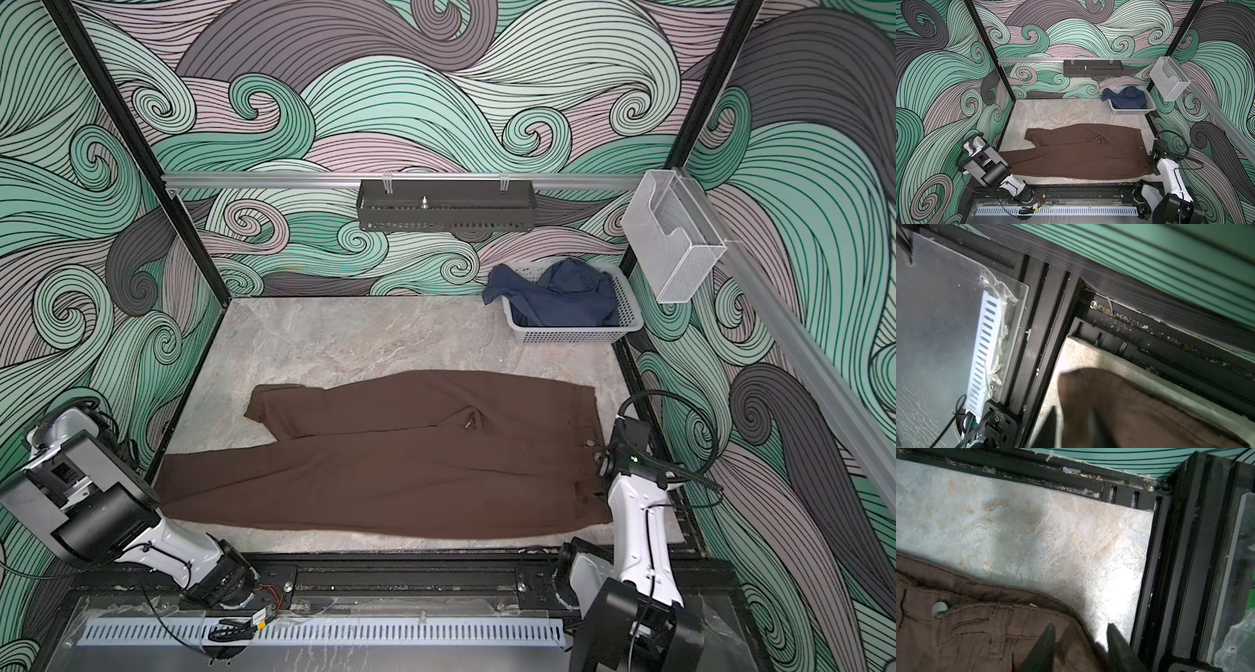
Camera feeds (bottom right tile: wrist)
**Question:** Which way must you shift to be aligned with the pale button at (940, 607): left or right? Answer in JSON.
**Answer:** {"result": "left"}

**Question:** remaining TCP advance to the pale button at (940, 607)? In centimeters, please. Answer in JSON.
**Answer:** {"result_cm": 3.1}

